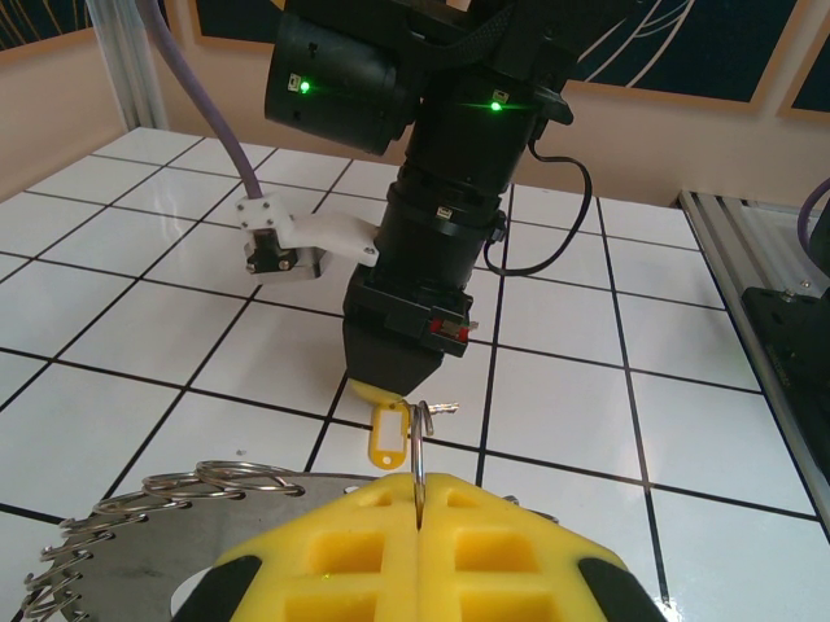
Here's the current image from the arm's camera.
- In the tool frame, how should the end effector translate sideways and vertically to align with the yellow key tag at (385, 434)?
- left by 19 millimeters; down by 138 millimeters
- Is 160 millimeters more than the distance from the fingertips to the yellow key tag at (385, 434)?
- no
